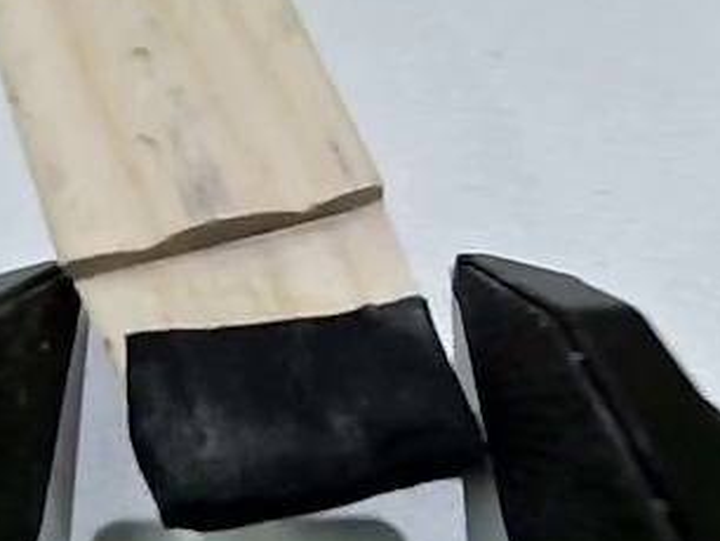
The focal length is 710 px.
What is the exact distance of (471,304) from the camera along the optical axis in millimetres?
94

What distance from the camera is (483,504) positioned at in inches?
3.82

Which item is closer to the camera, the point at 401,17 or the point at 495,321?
the point at 495,321

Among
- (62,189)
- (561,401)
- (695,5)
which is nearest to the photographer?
(561,401)

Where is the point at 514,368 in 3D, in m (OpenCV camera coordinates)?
(0.018, 0.011, 0.083)

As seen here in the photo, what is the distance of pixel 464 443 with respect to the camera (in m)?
0.08

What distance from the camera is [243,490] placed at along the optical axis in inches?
3.08

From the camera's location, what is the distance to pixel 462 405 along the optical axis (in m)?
0.09

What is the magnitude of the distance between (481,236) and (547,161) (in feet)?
0.06

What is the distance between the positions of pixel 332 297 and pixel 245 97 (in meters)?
0.04

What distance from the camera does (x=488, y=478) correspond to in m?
0.10

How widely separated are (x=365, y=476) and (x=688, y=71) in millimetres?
93

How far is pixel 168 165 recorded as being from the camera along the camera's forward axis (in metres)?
0.10

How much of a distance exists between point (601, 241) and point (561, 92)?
0.03m

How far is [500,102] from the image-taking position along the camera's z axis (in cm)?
12.2

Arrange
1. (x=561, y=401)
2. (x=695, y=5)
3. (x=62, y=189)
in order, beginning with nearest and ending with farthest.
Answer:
(x=561, y=401) → (x=62, y=189) → (x=695, y=5)

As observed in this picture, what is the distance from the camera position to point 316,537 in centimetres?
9.6

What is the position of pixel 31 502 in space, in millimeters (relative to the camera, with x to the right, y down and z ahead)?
(-37, 26, 79)

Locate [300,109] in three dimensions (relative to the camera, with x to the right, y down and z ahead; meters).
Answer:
(-0.009, -0.024, 0.104)

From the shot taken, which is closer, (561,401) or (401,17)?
(561,401)

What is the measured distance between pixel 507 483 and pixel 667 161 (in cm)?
6.5

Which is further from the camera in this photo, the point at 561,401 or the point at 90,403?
the point at 90,403
